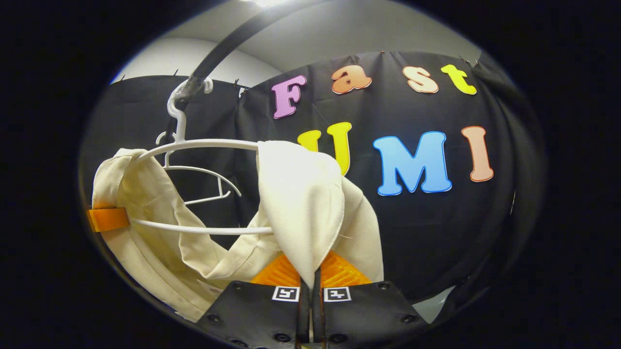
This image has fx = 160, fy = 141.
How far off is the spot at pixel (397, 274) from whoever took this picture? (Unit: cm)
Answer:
about 57.6 cm
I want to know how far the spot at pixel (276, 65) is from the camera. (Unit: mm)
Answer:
about 1958 mm
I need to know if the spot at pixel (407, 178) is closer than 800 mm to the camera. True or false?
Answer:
true
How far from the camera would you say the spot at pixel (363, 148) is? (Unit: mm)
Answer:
about 661 mm
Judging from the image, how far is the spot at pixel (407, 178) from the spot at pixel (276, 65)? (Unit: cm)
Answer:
about 281.3 cm
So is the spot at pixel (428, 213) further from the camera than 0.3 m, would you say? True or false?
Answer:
true
